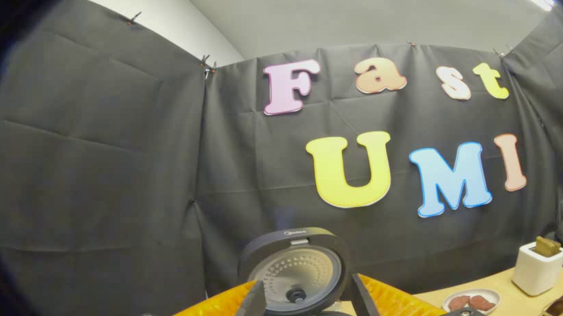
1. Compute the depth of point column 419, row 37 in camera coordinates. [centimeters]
204.0 cm.
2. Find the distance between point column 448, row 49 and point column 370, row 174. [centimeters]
107.5 cm.
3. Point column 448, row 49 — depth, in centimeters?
88.4 cm.
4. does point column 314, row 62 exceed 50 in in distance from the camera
No.
